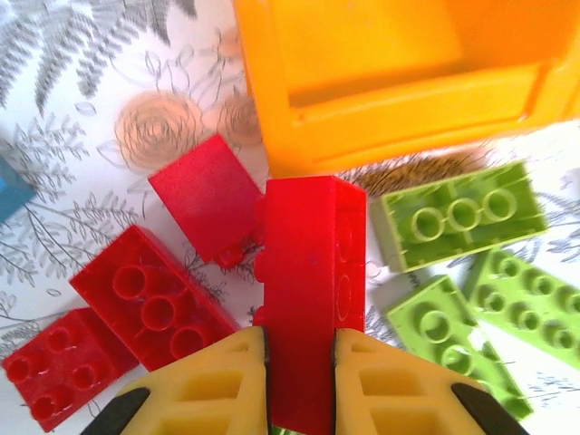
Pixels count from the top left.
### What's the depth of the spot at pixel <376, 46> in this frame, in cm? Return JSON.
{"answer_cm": 17.4}

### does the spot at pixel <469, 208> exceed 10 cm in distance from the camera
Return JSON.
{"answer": true}

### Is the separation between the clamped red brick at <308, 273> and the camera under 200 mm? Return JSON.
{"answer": true}

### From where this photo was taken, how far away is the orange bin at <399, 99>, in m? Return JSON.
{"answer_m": 0.125}

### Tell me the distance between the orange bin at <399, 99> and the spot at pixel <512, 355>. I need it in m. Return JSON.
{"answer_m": 0.123}

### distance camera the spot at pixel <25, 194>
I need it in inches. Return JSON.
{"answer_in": 6.0}

